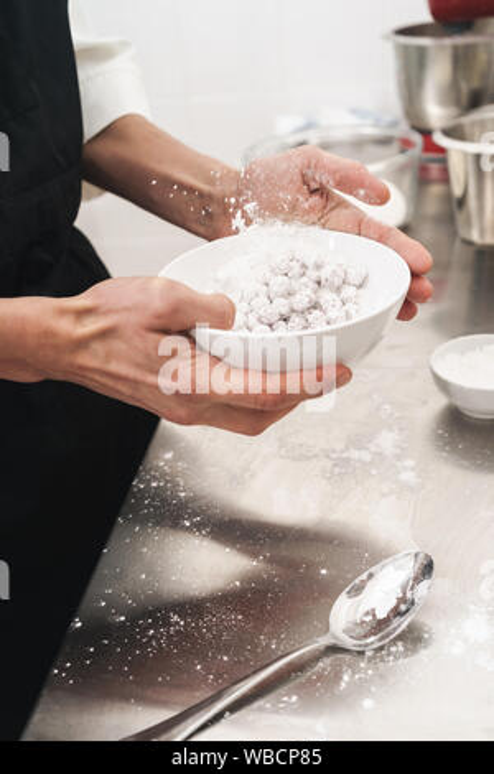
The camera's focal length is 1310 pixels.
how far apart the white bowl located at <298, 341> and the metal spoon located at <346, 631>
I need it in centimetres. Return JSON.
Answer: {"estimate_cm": 17.3}
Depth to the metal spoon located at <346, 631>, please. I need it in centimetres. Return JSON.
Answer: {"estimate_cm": 75.0}
